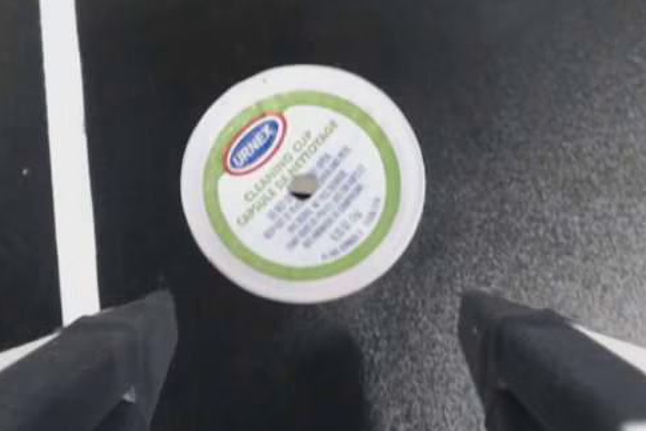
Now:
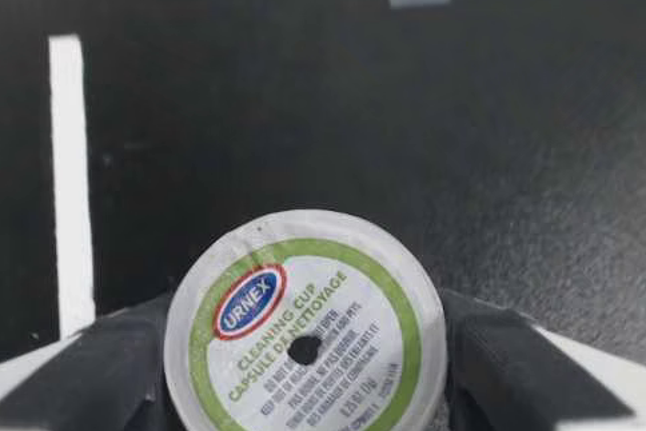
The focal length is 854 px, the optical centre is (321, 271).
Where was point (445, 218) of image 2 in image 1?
[458, 49]
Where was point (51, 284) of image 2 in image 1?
[39, 120]
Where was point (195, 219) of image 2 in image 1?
[191, 51]
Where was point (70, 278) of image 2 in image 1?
[59, 113]
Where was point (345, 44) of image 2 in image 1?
out of view
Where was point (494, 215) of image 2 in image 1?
[511, 46]
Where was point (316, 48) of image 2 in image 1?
out of view
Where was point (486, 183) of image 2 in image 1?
[502, 12]
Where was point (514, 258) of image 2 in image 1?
[532, 91]
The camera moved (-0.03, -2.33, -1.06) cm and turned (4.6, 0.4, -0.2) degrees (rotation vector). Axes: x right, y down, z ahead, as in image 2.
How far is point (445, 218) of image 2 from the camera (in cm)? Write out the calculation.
In image 1: (458, 49)
Lens distortion: small
Without the rotation = (458, 49) rotated by (-4.6, -0.4, 0.2) degrees = (450, 122)
Disparity in y = 122 - 218 = -96 px
Pixels from centre = 122 - 271 = -149 px
Depth = (focal length * move down - pixels from centre * move ahead) / disparity = (854 * (-2.33) - (-149) * (-1.06)) / (-96) = (-1989.82 - 157.94) / (-96) = -2147.76 / (-96) = 22.4 cm
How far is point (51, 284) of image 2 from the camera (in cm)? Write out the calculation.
In image 1: (39, 120)
Lens distortion: small
Without the rotation = (39, 120) rotated by (-4.6, -0.4, 0.2) degrees = (36, 189)
Disparity in y = 189 - 284 = -95 px
Pixels from centre = 189 - 271 = -82 px
Depth = (focal length * move down - pixels from centre * move ahead) / disparity = (854 * (-2.33) - (-82) * (-1.06)) / (-95) = (-1989.82 - 86.92) / (-95) = -2076.74 / (-95) = 21.9 cm
